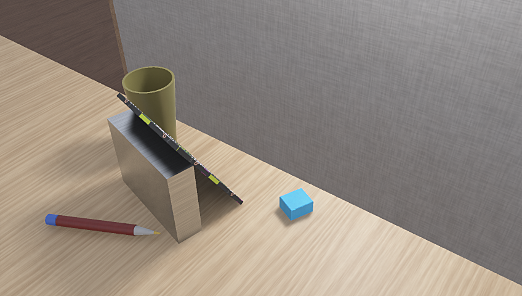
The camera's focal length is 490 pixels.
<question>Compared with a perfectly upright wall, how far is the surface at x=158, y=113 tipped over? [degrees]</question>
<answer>6 degrees</answer>
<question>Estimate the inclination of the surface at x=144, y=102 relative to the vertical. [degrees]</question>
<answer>6 degrees</answer>
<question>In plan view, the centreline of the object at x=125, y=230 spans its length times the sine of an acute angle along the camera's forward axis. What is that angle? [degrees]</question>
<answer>10 degrees</answer>
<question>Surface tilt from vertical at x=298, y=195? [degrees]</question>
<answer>90 degrees</answer>
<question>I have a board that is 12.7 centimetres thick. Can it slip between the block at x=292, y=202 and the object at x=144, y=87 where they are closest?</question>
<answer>yes</answer>
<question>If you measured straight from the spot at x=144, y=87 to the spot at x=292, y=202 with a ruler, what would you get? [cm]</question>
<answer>26.4 centimetres</answer>
